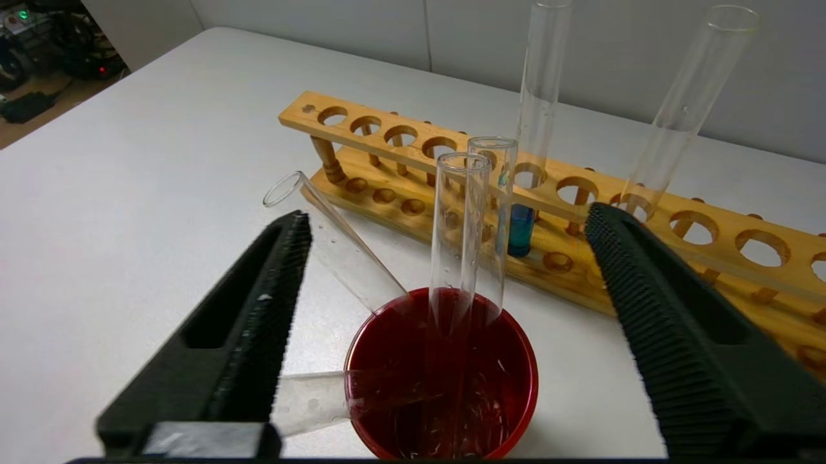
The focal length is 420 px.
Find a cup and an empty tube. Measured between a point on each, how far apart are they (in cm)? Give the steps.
Cup: pixel (530, 380), depth ≈ 16.9 cm
Empty tube: pixel (677, 109), depth ≈ 16.5 cm
Gap in the image plane ≈ 12.2 cm
Depth gap = 16.9 − 16.5 = 0.4 cm
Straight-line distance = √(gap in the image plane² + depth gap²) = √(12.2² + 0.4²) = 12.2 cm
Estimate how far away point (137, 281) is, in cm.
33.3
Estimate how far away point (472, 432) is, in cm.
19.3
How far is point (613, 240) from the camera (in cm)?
10.9
